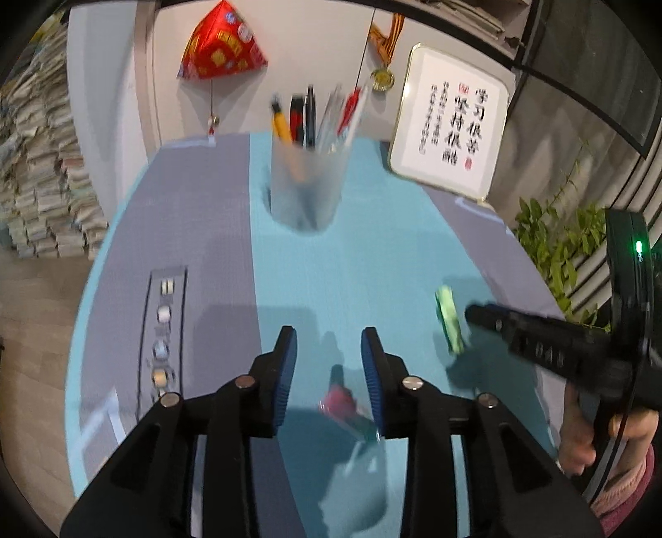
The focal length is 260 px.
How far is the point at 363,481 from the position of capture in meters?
0.125

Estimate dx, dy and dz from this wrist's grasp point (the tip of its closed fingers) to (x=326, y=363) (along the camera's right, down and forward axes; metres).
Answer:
(-0.004, 0.034, 0.047)

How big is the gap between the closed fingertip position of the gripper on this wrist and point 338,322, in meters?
0.071

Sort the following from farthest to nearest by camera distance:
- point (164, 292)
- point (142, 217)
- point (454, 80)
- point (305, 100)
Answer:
point (454, 80)
point (142, 217)
point (305, 100)
point (164, 292)

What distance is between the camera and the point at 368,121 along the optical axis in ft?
2.013

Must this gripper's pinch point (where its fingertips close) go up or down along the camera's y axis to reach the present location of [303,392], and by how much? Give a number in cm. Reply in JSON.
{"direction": "down", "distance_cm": 5.0}

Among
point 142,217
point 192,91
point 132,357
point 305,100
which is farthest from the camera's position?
point 192,91

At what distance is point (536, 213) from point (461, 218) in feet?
1.049

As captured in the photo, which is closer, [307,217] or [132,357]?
[132,357]

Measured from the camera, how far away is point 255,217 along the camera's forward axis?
26.0 cm

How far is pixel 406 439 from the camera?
0.147 meters

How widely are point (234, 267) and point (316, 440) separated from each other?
0.517ft

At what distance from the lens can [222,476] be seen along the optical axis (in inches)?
1.48

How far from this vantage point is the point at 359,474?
128mm

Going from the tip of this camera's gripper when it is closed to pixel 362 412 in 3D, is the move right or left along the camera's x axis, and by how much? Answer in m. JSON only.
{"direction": "right", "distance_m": 0.021}

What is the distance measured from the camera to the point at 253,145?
366mm

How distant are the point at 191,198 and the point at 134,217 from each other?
0.251 ft

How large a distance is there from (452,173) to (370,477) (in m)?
0.417

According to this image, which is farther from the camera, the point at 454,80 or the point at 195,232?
the point at 454,80

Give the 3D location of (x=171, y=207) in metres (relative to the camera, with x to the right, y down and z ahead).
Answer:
(-0.188, -0.073, 0.248)

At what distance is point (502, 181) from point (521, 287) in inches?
29.44

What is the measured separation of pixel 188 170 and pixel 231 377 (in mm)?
290

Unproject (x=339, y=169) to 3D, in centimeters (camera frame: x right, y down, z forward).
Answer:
(0.7, -9.2, 22.1)

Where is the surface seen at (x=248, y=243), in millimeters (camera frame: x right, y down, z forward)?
(-82, -26, 236)

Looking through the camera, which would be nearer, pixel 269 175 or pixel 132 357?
pixel 132 357

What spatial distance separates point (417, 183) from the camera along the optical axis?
373mm

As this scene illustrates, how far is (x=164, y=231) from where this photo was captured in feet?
0.739
